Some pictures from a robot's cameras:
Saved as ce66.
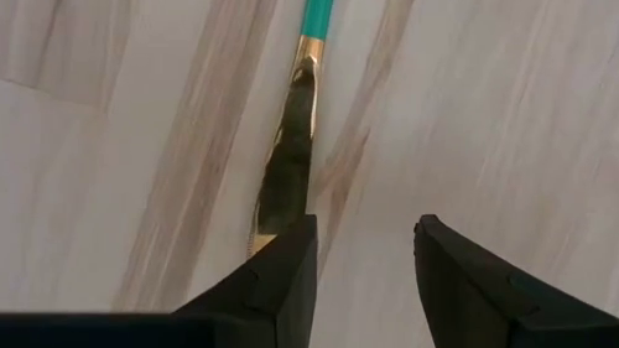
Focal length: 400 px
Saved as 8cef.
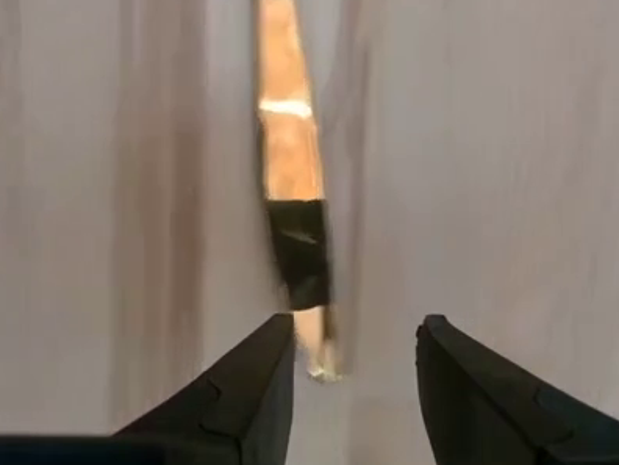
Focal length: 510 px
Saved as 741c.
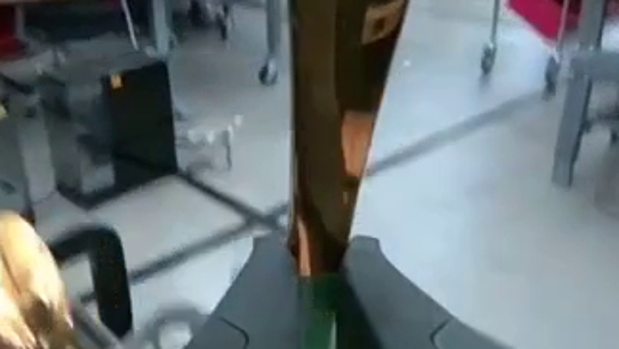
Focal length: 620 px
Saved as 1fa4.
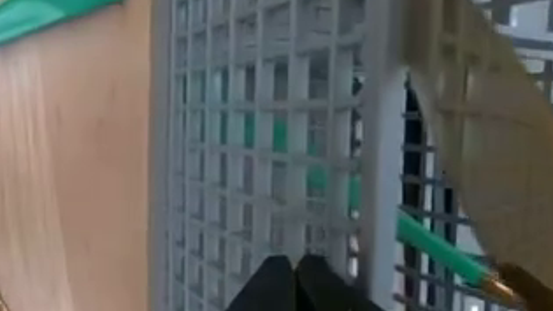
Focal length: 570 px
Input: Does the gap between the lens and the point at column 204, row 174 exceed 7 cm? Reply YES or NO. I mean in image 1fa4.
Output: YES.
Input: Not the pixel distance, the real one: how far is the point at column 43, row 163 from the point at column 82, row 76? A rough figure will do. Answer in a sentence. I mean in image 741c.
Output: They're about 47 cm apart.
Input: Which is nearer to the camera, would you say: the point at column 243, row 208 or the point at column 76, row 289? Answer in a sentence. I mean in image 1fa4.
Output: That's the point at column 243, row 208.
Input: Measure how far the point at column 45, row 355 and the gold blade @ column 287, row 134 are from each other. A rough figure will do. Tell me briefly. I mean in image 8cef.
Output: Close to 9 cm.
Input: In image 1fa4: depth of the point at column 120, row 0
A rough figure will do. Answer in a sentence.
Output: I'd say 20 cm.
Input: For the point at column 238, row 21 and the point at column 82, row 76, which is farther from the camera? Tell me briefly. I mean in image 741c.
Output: The point at column 238, row 21, by depth.
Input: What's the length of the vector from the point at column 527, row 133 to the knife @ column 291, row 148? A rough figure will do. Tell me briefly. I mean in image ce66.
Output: Somewhere around 9 cm.
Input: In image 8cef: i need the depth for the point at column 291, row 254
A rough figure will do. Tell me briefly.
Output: Estimated at 15 cm.
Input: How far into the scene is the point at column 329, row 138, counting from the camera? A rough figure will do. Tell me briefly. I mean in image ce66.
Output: Looks like 15 cm.
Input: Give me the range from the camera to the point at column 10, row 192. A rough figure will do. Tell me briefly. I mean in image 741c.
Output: 193 cm.
